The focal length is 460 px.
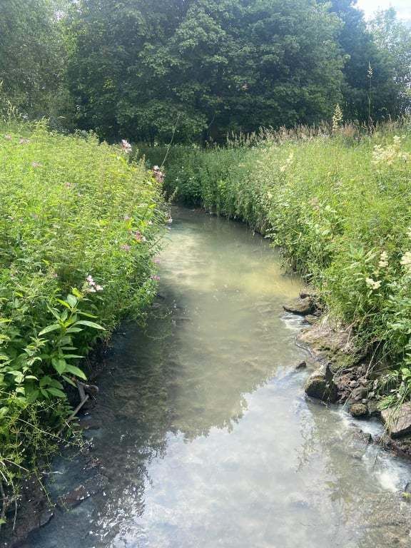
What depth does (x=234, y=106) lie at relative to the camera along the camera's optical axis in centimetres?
2056

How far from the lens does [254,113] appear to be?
20.9 m

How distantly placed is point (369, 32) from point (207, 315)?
33427mm

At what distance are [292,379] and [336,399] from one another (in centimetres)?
56

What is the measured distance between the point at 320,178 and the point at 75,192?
14.8 ft

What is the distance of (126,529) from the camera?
304 cm

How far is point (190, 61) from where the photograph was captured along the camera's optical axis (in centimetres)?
1902

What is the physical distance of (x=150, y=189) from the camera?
7.29 metres

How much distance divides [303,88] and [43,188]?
60.4 feet

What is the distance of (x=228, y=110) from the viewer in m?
21.0

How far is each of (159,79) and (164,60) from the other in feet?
3.61

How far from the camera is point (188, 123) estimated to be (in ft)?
62.4

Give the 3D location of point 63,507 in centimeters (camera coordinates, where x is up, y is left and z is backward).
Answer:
(-159, 97, -315)

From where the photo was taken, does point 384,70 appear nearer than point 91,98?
No

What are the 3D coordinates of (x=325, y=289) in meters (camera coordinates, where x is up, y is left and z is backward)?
(-0.19, -1.51, -5.80)

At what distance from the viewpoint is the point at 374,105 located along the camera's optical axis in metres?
31.9

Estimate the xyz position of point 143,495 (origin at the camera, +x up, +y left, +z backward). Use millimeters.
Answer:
(-1596, 450, -3328)

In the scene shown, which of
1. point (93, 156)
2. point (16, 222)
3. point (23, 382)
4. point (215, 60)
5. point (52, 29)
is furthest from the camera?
point (52, 29)

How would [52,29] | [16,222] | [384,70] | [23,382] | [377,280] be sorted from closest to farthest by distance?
[23,382]
[16,222]
[377,280]
[52,29]
[384,70]

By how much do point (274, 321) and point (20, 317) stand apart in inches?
155

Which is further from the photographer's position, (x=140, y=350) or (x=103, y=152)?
(x=103, y=152)

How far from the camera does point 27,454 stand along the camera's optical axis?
3.39 meters

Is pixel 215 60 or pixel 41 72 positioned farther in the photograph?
pixel 41 72
